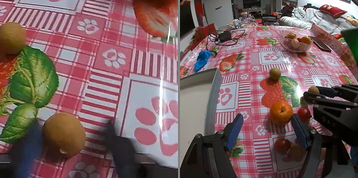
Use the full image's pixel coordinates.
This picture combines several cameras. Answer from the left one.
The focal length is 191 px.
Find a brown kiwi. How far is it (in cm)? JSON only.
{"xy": [64, 134], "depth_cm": 10.3}
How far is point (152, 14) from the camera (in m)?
0.178
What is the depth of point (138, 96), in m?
0.136
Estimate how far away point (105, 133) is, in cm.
11.9
